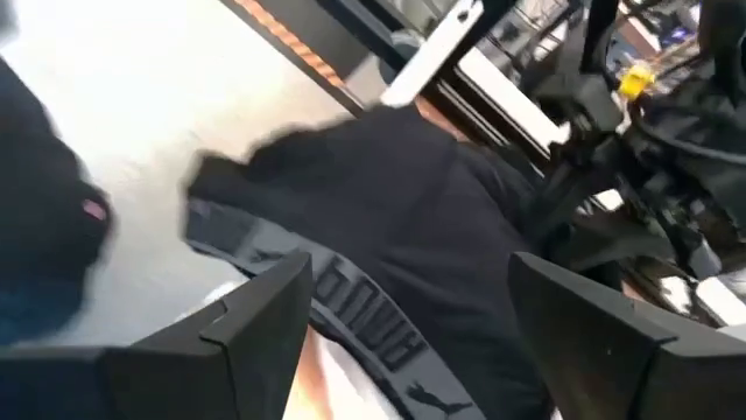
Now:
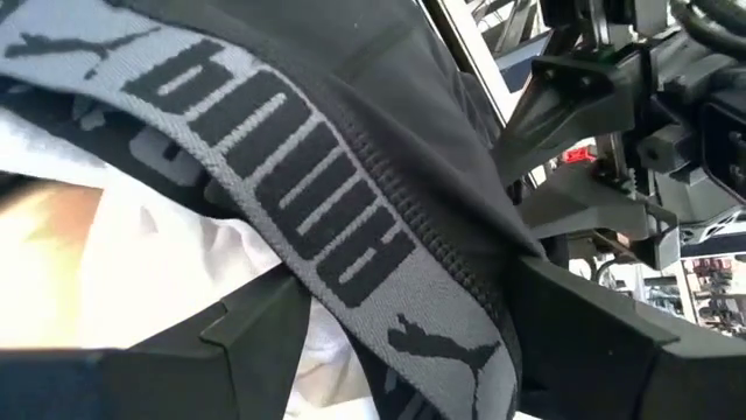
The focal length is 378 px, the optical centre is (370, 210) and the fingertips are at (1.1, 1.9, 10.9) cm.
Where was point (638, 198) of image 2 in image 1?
[659, 226]
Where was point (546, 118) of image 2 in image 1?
[562, 186]
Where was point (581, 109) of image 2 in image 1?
[580, 180]
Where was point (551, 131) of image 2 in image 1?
[567, 194]
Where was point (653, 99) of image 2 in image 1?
[639, 159]
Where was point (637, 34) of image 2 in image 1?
[602, 126]
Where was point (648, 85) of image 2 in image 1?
[630, 155]
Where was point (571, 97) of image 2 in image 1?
[577, 169]
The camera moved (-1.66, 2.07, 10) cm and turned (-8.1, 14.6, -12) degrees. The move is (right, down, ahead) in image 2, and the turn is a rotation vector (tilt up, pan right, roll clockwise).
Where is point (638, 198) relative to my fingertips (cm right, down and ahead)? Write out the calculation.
Same point in image 1: (659, 226)
Lens distortion: small
Without the rotation = (659, 226) rotated by (8.1, -14.6, 12) degrees = (526, 216)
Disparity in x = 526 - 638 = -112 px
Pixels from centre = 526 - 370 = 156 px
Depth = (focal length × move right - pixels from centre × move ahead) / disparity = (378 × (-1.66) - 156 × 10) / (-112) = (-627.48 - 1560) / (-112) = -2187.48 / (-112) = 19.5 cm
Right of the camera = (x - centre x) × depth / focal length = (638 - 370) × 19.5 / 378 = 13.8 cm
Down from the camera = (y - centre y) × depth / focal length = (198 - 210) × 19.5 / 378 = -0.6 cm
From the fingertips = (right, down, depth) - fingertips = (13.8, -0.6, 19.5) - (1.1, 1.9, 10.9) = (12.7, -2.5, 8.6) cm
Would the fingertips close on that exact spot? no
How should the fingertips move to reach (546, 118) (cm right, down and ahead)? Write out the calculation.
Same point in image 1: (562, 186)
Lens distortion: small
Without the rotation = (562, 186) rotated by (8.1, -14.6, 12) degrees = (461, 164)
Disparity in x = 461 - 546 = -85 px
Pixels from centre = 461 - 370 = 91 px
Depth = (focal length × move right - pixels from centre × move ahead) / disparity = (378 × (-1.66) - 91 × 10) / (-85) = (-627.48 - 910) / (-85) = -1537.48 / (-85) = 18.1 cm
Right of the camera = (x - centre x) × depth / focal length = (546 - 370) × 18.1 / 378 = 8.4 cm
Down from the camera = (y - centre y) × depth / focal length = (118 - 210) × 18.1 / 378 = -4.4 cm
From the fingertips = (right, down, depth) - fingertips = (8.4, -4.4, 18.1) - (1.1, 1.9, 10.9) = (7.3, -6.3, 7.2) cm
Would the fingertips close on that exact spot? no
